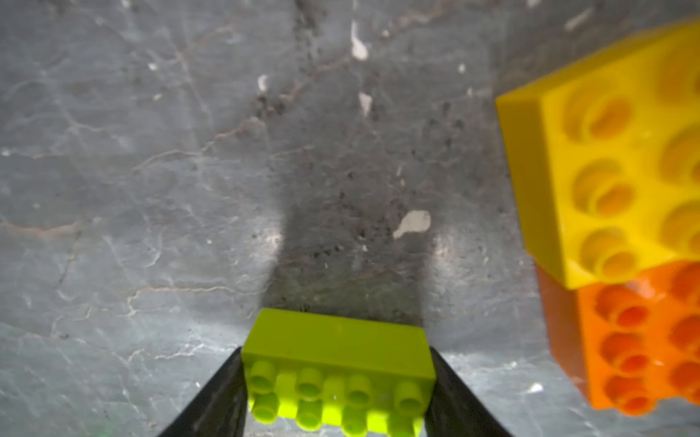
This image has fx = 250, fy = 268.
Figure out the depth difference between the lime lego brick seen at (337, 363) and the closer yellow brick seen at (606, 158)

Roughly 2.8 cm farther from the camera.

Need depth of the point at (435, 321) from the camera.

I'd estimate 9.6 cm.

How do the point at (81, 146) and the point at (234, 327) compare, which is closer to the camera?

the point at (81, 146)

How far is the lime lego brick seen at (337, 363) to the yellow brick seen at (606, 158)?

8.5 cm or so.

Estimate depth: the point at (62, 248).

10.0 cm from the camera.

